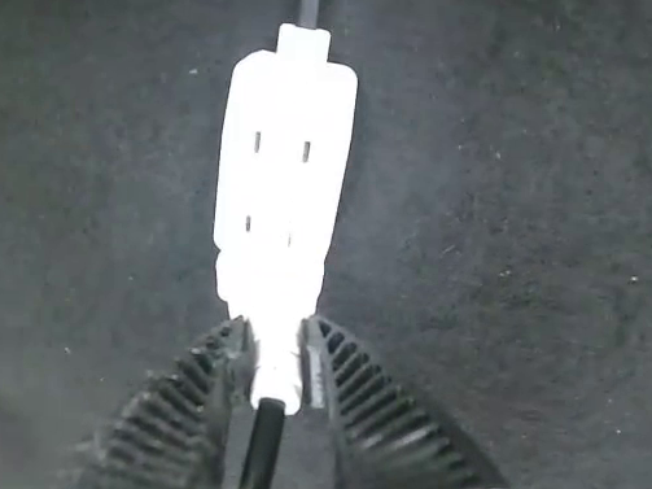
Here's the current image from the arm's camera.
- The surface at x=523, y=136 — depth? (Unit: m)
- roughly 0.152m
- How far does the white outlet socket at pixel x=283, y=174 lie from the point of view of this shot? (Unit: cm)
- roughly 13.4cm
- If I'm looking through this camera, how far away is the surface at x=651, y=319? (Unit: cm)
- roughly 17.5cm
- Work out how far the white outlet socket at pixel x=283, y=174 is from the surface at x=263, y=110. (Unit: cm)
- roughly 1.5cm
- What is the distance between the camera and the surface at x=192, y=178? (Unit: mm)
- roughly 160mm
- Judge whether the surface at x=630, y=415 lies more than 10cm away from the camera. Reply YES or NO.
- YES
